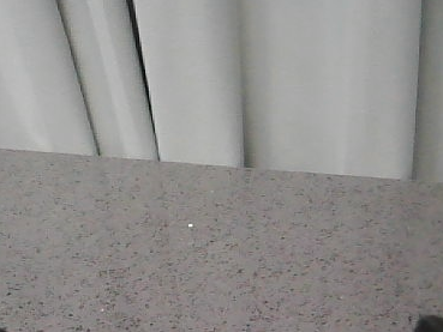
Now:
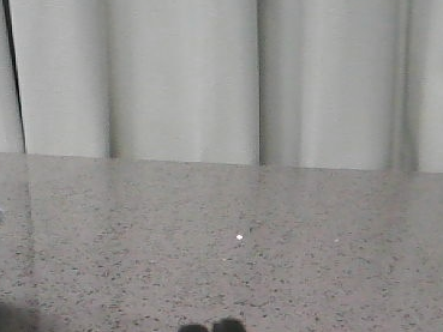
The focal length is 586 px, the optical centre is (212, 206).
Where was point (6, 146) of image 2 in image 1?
[140, 150]
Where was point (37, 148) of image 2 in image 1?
[170, 154]
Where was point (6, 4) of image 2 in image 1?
[131, 7]
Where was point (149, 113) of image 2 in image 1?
[287, 116]
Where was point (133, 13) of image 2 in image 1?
[271, 10]
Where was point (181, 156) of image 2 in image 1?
[323, 163]
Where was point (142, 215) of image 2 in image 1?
[288, 280]
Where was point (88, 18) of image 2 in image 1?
[220, 23]
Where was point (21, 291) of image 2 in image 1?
out of view
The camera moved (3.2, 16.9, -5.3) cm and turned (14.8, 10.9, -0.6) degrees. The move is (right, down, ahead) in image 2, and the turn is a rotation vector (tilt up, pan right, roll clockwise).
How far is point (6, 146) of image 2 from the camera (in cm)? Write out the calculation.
Same point in image 1: (140, 150)
Lens distortion: small
Corrected for the turn = (140, 150) rotated by (-14.8, -10.9, 0.6) degrees = (21, 302)
Disparity in y = 302 - 146 = 156 px
Pixels from centre = 302 - 206 = 96 px
Depth = (focal length * move down - pixels from centre * move ahead) / disparity = (586 * 16.9 - 96 * (-5.3)) / 156 = (9903.4 - (-508.8)) / 156 = 10412.2 / 156 = 66.7 cm
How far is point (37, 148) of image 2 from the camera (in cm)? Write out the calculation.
Same point in image 1: (170, 154)
Lens distortion: small
Corrected for the turn = (170, 154) rotated by (-14.8, -10.9, 0.6) degrees = (53, 307)
Disparity in y = 307 - 148 = 159 px
Pixels from centre = 307 - 206 = 101 px
Depth = (focal length * move down - pixels from centre * move ahead) / disparity = (586 * 16.9 - 101 * (-5.3)) / 159 = (9903.4 - (-535.3)) / 159 = 10438.7 / 159 = 65.7 cm
